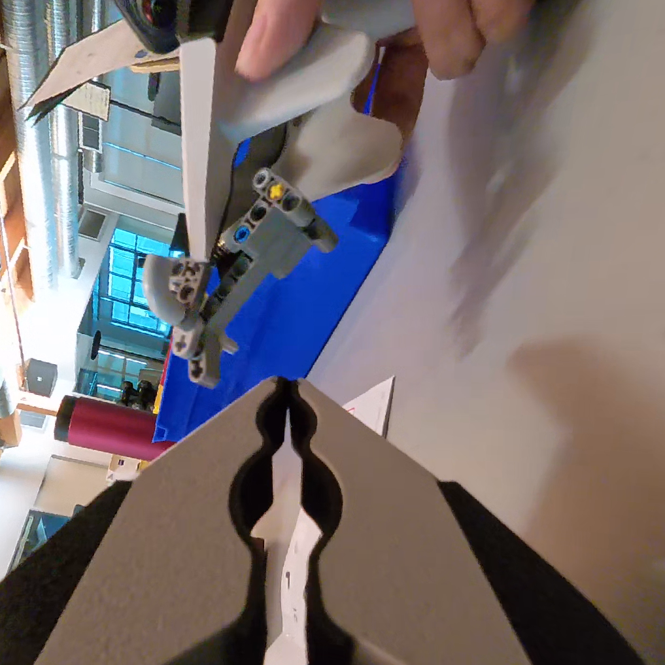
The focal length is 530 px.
In terms of distance to the camera, which is greater: pixel column 563, row 361 or pixel column 373, row 660?
1) pixel column 563, row 361
2) pixel column 373, row 660
1)
In terms of distance to the camera, which is greater: pixel column 615, row 415 or pixel column 512, row 182?
1) pixel column 615, row 415
2) pixel column 512, row 182
2)
In terms of distance to the camera, which is greater: pixel column 653, row 576 or pixel column 187, row 600?
1) pixel column 187, row 600
2) pixel column 653, row 576
2)
